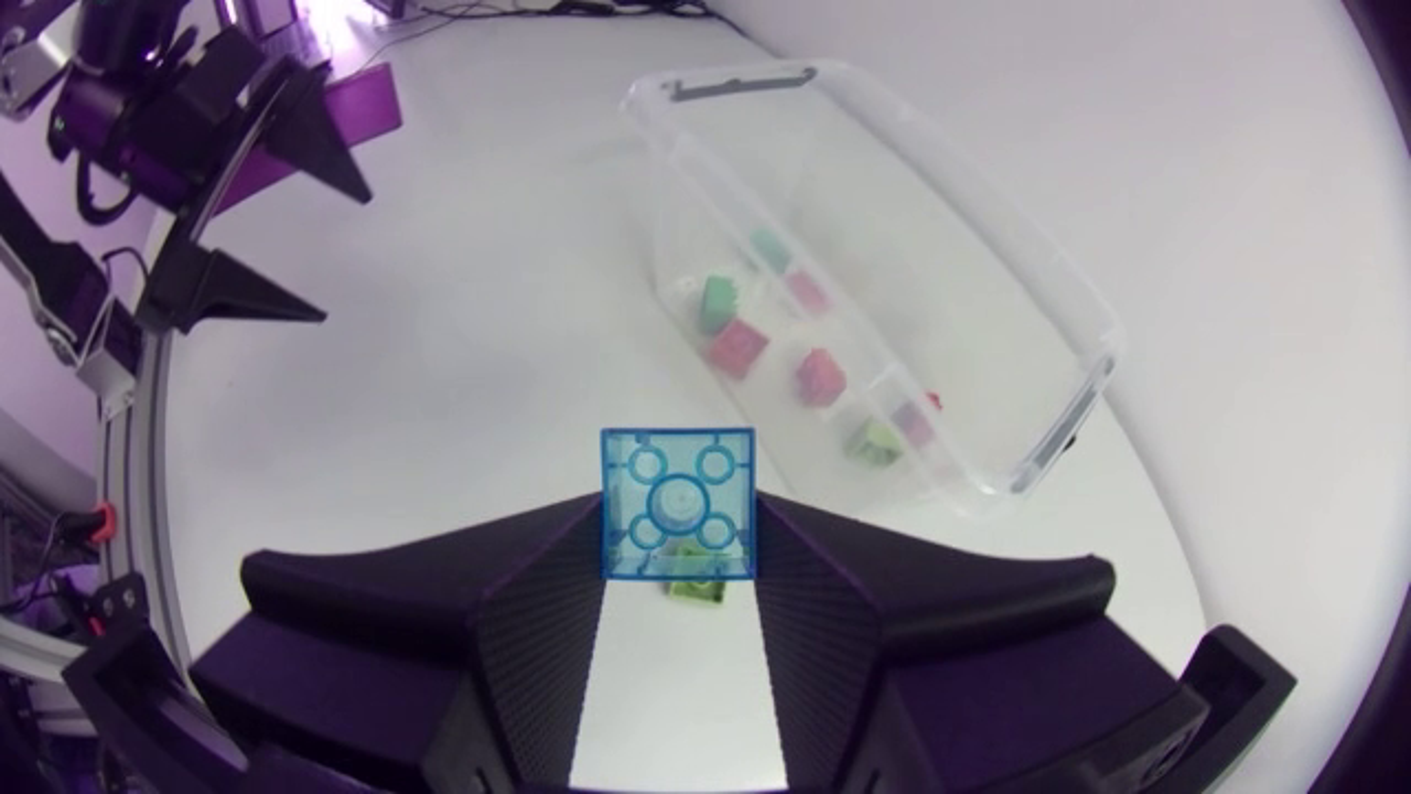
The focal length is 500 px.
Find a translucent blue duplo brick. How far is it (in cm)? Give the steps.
Position in the image: (677, 506)
Opposite edges: (679, 428), (679, 581)
Span in pixels = 581 - 428 = 153 px
Real span ~ 3.1 cm
Depth = focal length * real span / span in pixels = 500 * 3.1 / 153 = 10.1 cm
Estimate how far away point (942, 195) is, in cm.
28.8
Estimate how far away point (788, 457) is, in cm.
31.0
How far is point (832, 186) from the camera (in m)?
0.366
